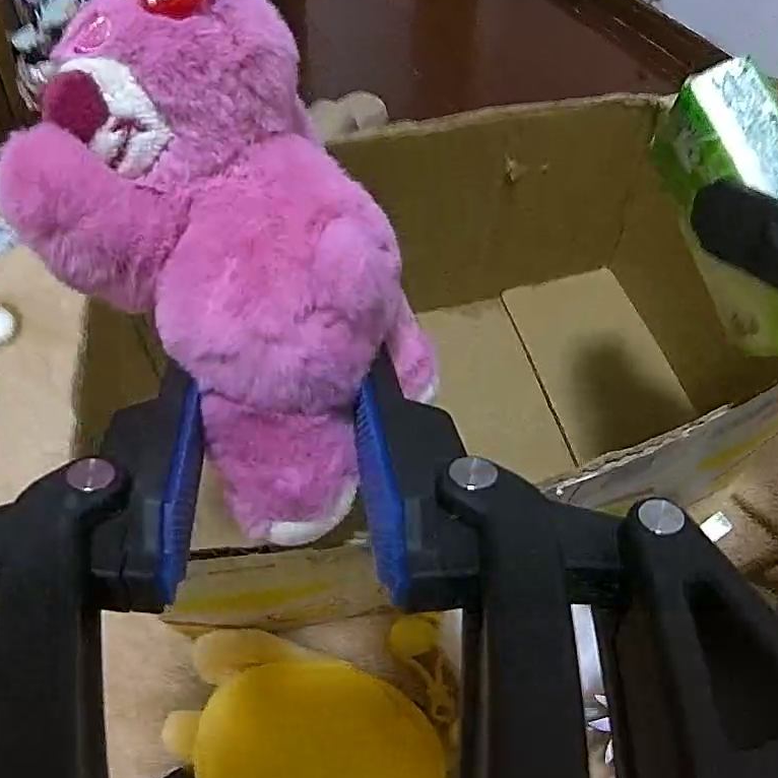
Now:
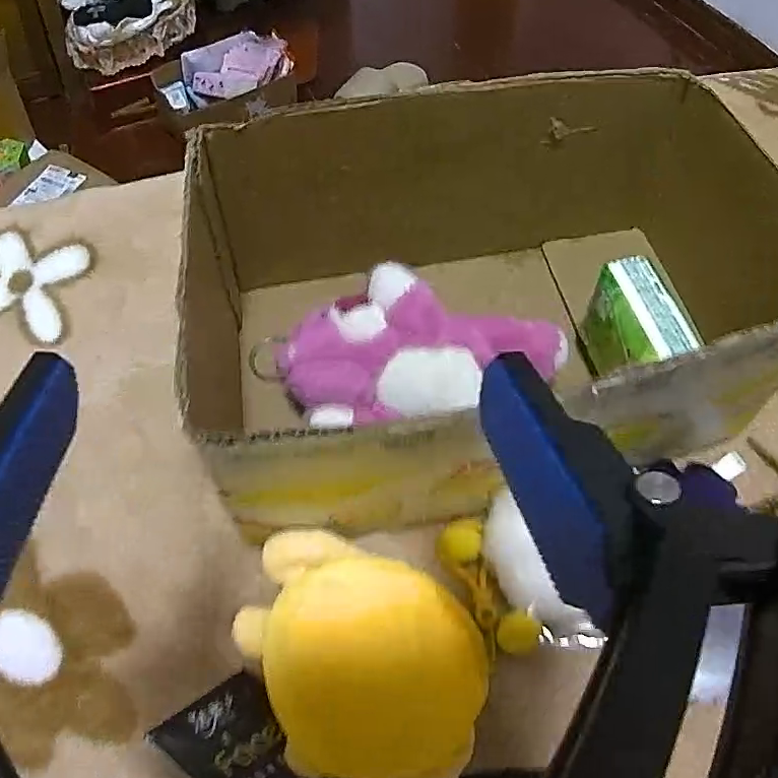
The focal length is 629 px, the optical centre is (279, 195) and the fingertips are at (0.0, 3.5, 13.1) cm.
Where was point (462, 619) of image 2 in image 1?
[414, 716]
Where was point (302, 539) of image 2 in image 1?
[235, 638]
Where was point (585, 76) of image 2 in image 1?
[542, 109]
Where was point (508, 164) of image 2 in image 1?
[461, 207]
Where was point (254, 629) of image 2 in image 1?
[184, 732]
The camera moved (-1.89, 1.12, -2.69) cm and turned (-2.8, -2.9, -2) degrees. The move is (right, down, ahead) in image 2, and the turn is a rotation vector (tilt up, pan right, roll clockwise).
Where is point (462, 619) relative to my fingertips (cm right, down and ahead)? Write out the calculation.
Match in image 1: (414, 716)
Lens distortion: too large to triangulate
Depth by eye ≈ 17.3 cm
Right of the camera ≈ 6.3 cm
Down from the camera ≈ 14.6 cm
From the fingertips = (right, down, depth) - fingertips = (6.3, 14.6, 17.3) - (0.0, 3.5, 13.1) = (6.3, 11.1, 4.2) cm
If I closed now, would that point be between the fingertips? no
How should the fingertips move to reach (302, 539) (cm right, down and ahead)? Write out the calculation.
Match in image 1: (235, 638)
Lens distortion: too large to triangulate
Depth by eye ≈ 20.1 cm
Right of the camera ≈ 0.8 cm
Down from the camera ≈ 12.4 cm
From the fingertips = (right, down, depth) - fingertips = (0.8, 12.4, 20.1) - (0.0, 3.5, 13.1) = (0.8, 8.9, 7.0) cm
If I closed now, would that point be between the fingertips? no
